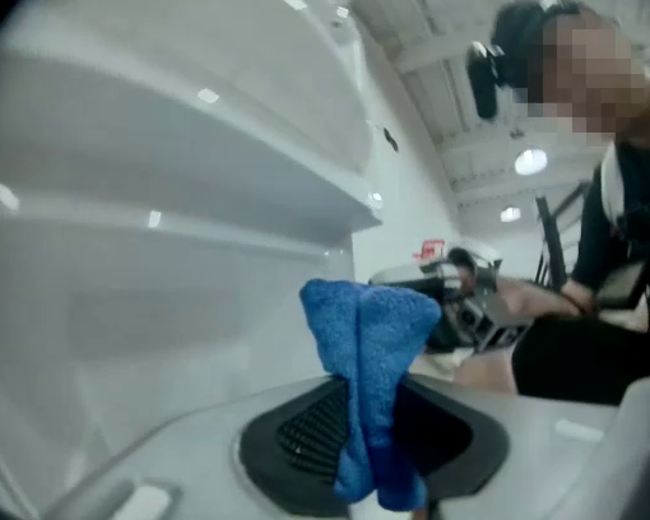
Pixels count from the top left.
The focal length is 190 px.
camera to pixel (421, 288) distance pls

About 18.5 cm

Determine the additional camera distance of pixel (440, 270) over pixel (293, 170).

About 9.4 cm

What's the depth to pixel (500, 126)?

About 232.7 cm

In three-dimensional space, how far apart are pixel (440, 270) and pixel (231, 176)?

About 20.7 cm

Looking at this photo, what's the depth of pixel (328, 205)?

About 13.0 cm

